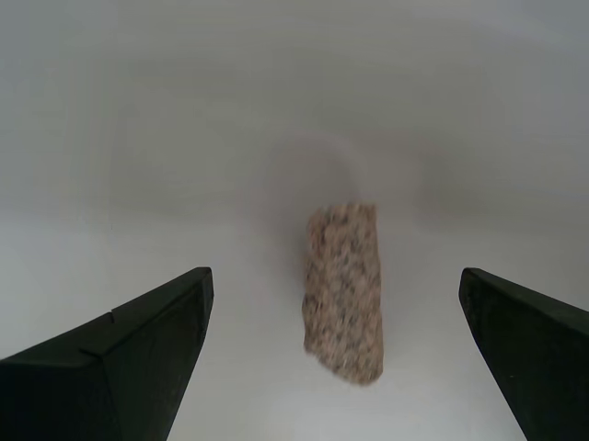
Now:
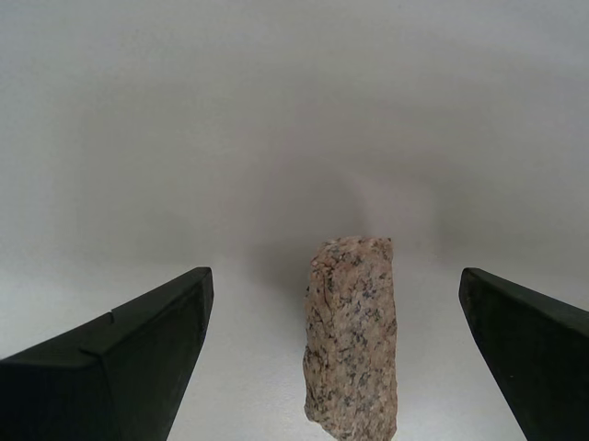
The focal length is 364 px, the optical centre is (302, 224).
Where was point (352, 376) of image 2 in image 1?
[342, 316]
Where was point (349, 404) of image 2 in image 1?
[340, 340]
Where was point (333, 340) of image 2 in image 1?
[326, 285]
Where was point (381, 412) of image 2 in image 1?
[368, 351]
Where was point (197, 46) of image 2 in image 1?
[203, 38]
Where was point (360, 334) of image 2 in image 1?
[348, 282]
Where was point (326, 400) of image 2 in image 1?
[321, 334]
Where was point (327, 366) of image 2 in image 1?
[321, 307]
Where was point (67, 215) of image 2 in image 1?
[91, 193]
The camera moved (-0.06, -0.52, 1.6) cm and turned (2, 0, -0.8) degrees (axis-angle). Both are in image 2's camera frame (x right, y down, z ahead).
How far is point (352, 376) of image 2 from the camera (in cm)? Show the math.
Same point in image 1: (342, 316)
Lens distortion: small
Without the rotation = (342, 316) rotated by (-2, 0, 0.8) degrees = (341, 330)
Parallax in y = 330 - 376 = -46 px
Pixels from centre = 330 - 224 = 106 px
Depth = (focal length · move down - pixels from centre · move ahead) / parallax = (364 · (-0.52) - 106 · 1.6) / (-46) = (-189.28 - 169.6) / (-46) = -358.88 / (-46) = 7.8 cm
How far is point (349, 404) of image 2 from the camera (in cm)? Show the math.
Same point in image 1: (340, 340)
Lens distortion: small
Without the rotation = (340, 340) rotated by (-2, 0, 0.8) degrees = (339, 355)
Parallax in y = 355 - 404 = -49 px
Pixels from centre = 355 - 224 = 131 px
Depth = (focal length · move down - pixels from centre · move ahead) / parallax = (364 · (-0.52) - 131 · 1.6) / (-49) = (-189.28 - 209.6) / (-49) = -398.88 / (-49) = 8.1 cm
